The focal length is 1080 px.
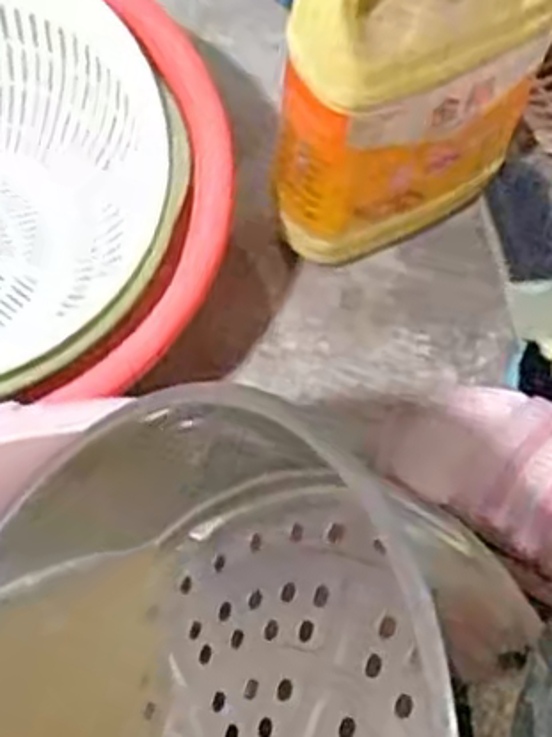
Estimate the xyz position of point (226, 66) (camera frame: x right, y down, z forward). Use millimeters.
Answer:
(-34, -200, 755)

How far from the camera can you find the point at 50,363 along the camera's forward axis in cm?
52.8

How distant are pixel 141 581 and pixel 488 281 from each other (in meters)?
0.31

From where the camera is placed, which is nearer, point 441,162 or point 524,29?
point 524,29

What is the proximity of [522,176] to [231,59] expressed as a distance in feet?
0.68

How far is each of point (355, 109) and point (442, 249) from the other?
168mm

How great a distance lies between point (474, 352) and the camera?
26.12 inches

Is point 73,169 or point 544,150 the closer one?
point 73,169

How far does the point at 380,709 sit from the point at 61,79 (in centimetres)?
41.9

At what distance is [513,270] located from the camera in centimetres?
69.0

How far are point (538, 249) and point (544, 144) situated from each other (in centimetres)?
7.9

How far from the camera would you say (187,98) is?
0.59m

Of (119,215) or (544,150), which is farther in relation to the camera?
(544,150)

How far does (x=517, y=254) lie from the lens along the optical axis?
0.69 meters

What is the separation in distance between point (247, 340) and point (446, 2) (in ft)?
0.71

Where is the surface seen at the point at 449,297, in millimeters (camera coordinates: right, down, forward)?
(106, -42, 684)

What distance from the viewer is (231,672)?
442mm

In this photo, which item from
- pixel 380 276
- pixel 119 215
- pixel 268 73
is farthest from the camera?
pixel 268 73

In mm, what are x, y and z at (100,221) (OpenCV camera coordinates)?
(-98, -81, 610)

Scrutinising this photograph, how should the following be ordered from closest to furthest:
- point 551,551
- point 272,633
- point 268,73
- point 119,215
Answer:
point 272,633
point 551,551
point 119,215
point 268,73

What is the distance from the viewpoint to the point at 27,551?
568 mm

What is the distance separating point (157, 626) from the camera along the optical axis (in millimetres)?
487

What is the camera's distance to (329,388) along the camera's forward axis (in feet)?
2.09
